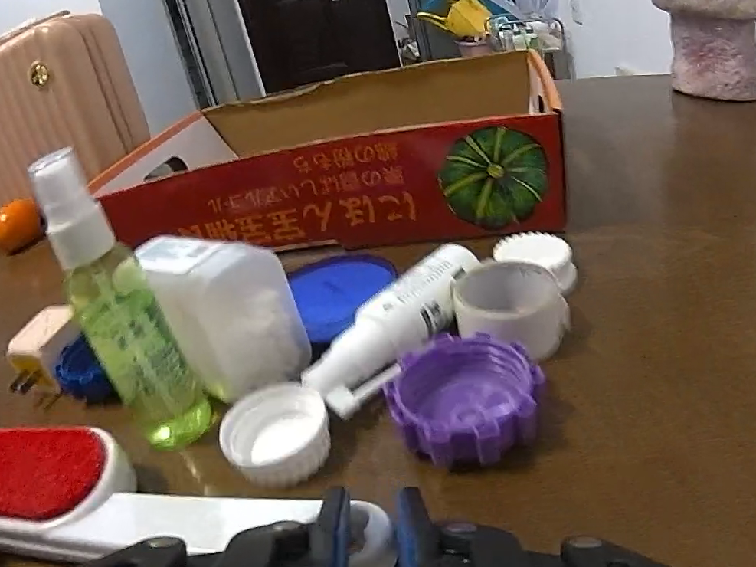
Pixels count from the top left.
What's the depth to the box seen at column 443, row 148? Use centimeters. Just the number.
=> 28.7
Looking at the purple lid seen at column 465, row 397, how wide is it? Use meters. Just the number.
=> 0.052
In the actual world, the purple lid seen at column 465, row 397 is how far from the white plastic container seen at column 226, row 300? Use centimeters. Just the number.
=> 9.6
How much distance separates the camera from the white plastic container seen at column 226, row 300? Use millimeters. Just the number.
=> 213
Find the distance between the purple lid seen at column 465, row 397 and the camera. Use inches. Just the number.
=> 7.7
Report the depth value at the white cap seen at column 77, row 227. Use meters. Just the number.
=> 0.179
